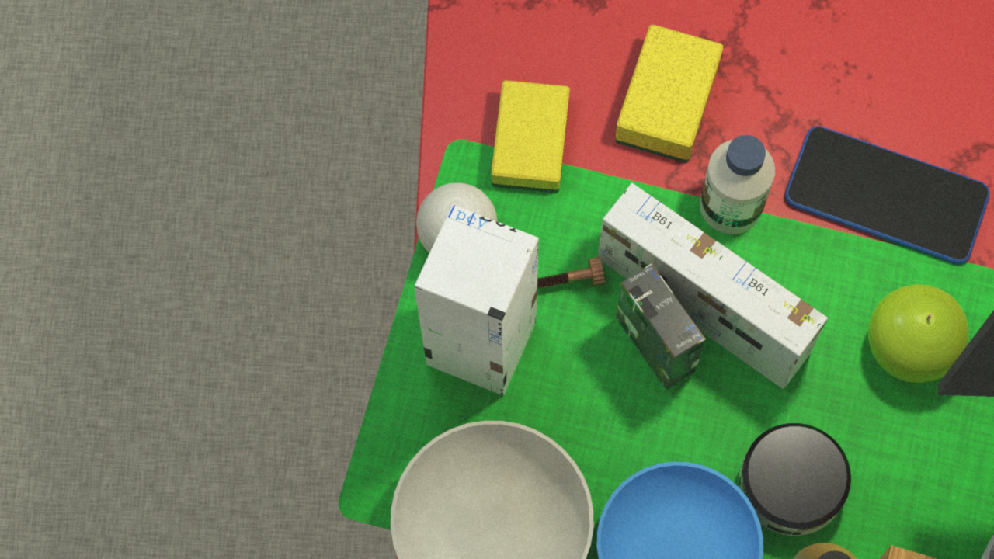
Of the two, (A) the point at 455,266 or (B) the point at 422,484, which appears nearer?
(A) the point at 455,266

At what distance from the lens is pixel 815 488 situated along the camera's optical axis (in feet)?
4.698

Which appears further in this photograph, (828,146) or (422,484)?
(828,146)

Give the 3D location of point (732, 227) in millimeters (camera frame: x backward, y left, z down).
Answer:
(-1530, -196, -43)

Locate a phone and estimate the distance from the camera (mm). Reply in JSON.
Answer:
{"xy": [887, 195], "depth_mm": 1545}

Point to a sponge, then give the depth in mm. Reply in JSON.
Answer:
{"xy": [530, 137], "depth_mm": 1545}

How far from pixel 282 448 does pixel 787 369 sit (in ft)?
3.730

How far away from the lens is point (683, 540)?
4.759 feet

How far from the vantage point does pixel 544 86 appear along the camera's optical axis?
1561 mm

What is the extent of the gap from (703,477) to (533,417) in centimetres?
14.7

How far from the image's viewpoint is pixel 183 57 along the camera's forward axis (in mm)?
2652

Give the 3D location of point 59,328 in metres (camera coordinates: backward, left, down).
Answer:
(-2.513, 0.598, 0.067)

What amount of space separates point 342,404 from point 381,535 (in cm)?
18.7

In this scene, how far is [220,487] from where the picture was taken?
95.86 inches

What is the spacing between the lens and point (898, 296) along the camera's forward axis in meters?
1.457

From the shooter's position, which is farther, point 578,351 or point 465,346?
point 578,351

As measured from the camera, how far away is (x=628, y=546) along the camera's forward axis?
4.749ft

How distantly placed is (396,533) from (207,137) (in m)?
1.296

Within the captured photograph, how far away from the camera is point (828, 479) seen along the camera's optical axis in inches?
56.47
